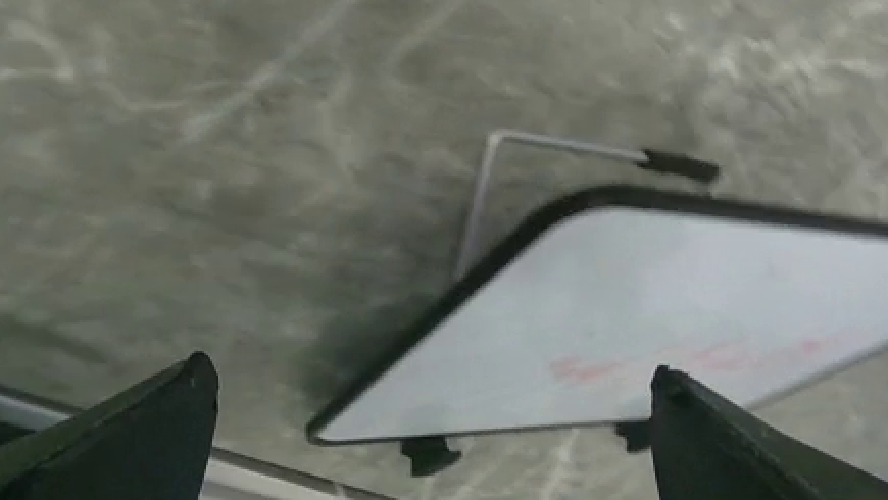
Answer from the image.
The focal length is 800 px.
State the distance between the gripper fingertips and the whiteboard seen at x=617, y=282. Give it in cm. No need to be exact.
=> ~13 centimeters.
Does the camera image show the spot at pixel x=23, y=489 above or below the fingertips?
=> Below.
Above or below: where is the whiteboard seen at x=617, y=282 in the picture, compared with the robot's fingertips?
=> Above.
